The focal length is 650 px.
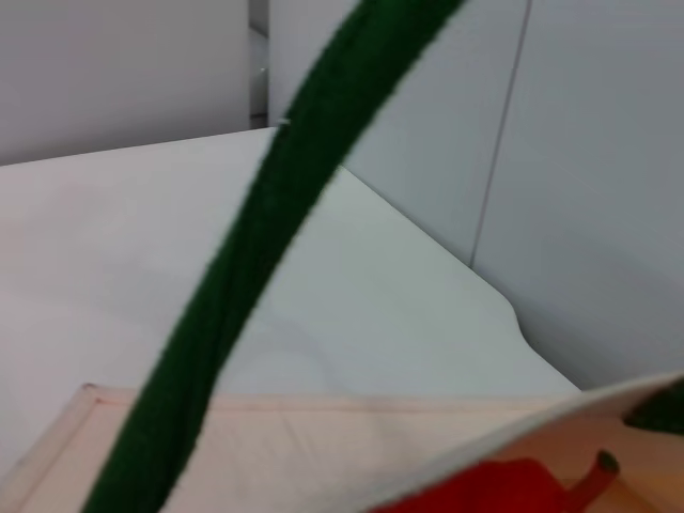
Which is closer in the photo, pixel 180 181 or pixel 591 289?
pixel 591 289

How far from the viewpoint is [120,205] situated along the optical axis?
21.86 inches

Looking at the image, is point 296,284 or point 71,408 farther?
point 296,284

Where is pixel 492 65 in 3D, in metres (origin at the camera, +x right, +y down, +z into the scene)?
(0.101, -0.135, 0.458)

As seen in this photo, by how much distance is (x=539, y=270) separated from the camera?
458 millimetres

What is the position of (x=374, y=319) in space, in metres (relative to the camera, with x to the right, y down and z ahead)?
(0.018, 0.043, 0.450)

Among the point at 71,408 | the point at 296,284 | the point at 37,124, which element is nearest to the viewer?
the point at 71,408

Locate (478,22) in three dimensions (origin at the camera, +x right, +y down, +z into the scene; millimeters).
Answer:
(92, -167, 462)

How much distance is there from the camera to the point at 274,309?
0.451 metres

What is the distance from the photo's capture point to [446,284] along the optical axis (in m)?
0.494

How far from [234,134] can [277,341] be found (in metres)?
0.358

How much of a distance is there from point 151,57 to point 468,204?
376mm

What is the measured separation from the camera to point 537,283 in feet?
1.519

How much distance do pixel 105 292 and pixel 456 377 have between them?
0.806 feet

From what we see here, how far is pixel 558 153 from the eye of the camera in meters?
0.423

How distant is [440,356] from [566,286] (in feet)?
0.327

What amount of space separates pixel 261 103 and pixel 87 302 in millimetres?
430

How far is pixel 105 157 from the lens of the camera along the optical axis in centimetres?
63.0

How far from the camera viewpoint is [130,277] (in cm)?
46.8

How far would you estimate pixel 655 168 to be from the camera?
36.5cm

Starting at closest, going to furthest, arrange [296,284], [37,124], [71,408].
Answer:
[71,408] → [296,284] → [37,124]

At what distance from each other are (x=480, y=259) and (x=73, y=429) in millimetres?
313

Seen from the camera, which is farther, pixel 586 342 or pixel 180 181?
pixel 180 181
